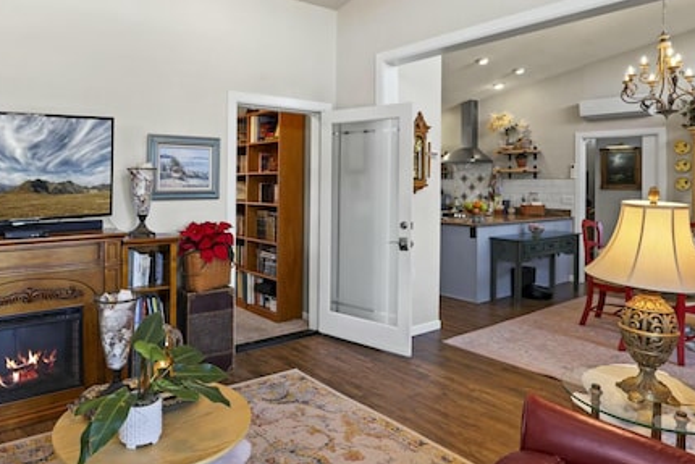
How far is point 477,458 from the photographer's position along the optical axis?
266 cm

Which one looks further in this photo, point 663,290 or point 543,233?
point 543,233

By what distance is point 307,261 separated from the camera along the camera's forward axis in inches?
193

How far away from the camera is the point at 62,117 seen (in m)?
2.81

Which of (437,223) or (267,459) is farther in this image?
(437,223)

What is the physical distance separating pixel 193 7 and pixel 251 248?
2.61m

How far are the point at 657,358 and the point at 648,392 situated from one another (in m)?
0.16

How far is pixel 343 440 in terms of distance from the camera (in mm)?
2729

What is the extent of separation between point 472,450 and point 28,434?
2.43 metres

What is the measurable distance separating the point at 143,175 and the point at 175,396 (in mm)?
1796

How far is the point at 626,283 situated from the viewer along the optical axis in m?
1.96

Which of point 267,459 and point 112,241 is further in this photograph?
point 112,241

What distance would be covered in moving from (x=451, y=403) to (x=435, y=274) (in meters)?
1.75

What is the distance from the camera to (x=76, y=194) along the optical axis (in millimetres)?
2950

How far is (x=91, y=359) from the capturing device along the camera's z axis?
292cm

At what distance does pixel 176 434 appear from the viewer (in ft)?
5.85

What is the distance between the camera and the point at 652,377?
2143 millimetres

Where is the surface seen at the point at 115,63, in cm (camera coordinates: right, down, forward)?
(-167, -121, 319)

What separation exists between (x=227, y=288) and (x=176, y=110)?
142 centimetres

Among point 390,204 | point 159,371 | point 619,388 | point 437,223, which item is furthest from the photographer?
point 437,223

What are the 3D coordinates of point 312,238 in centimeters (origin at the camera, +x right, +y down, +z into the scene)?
(-35, 5, 466)

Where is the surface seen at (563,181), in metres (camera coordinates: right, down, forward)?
(3.22, -0.80, 7.79)

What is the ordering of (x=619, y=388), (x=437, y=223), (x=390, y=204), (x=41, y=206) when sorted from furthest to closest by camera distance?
(x=437, y=223)
(x=390, y=204)
(x=41, y=206)
(x=619, y=388)
